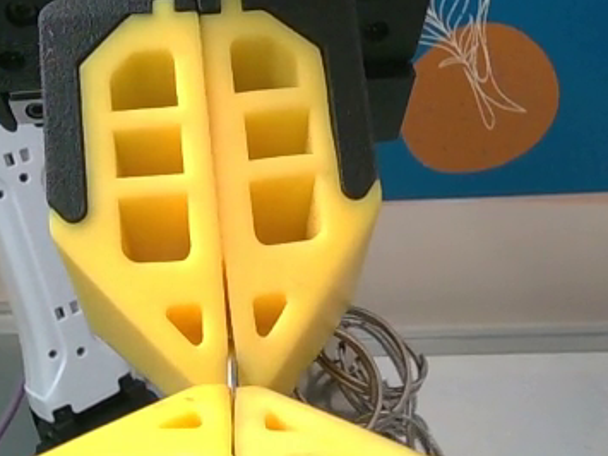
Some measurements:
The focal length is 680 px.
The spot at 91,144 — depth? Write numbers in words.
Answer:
ten centimetres
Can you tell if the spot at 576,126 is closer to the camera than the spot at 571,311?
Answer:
yes
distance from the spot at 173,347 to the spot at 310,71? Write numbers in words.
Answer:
five centimetres
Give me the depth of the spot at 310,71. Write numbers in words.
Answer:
ten centimetres
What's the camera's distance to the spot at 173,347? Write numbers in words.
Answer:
nine centimetres
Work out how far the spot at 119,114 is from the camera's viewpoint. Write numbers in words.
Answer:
ten centimetres
